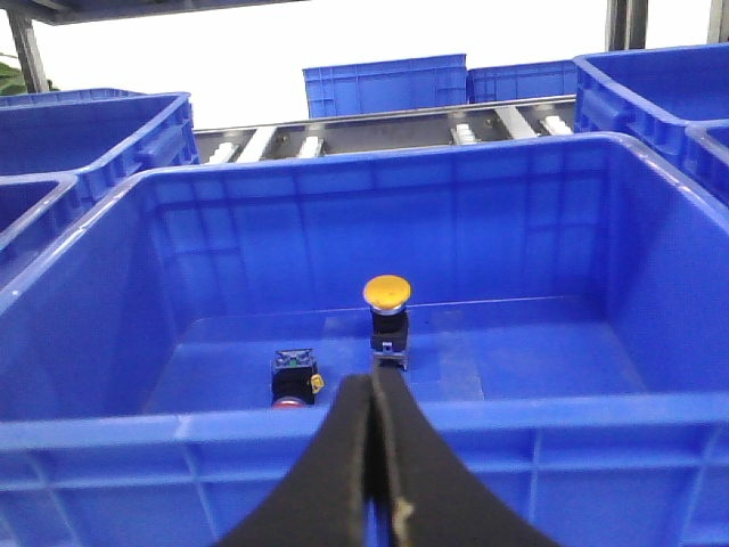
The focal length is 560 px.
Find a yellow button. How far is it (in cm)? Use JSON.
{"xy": [385, 291], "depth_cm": 44.4}
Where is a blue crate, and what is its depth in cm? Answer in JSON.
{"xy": [406, 84], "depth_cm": 138.5}
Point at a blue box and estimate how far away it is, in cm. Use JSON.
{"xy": [553, 79], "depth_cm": 161.9}
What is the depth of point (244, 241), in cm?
51.7
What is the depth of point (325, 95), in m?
1.405
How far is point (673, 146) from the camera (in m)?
0.481
